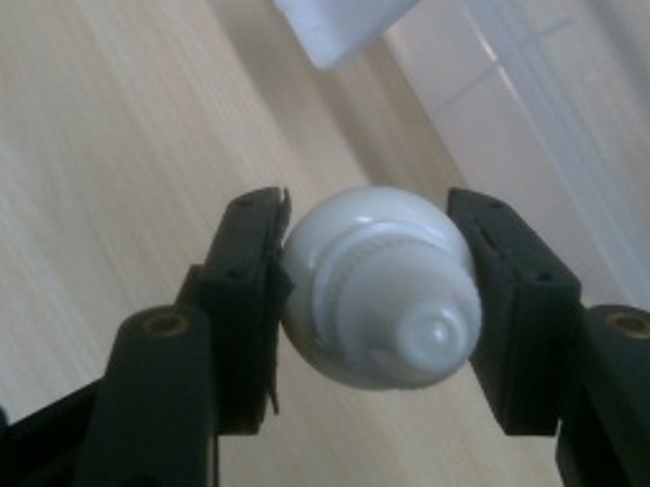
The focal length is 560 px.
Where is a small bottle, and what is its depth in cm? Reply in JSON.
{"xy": [382, 316], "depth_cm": 7.2}
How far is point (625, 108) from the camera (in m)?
0.237
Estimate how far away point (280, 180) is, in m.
0.229
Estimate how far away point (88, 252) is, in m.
0.225
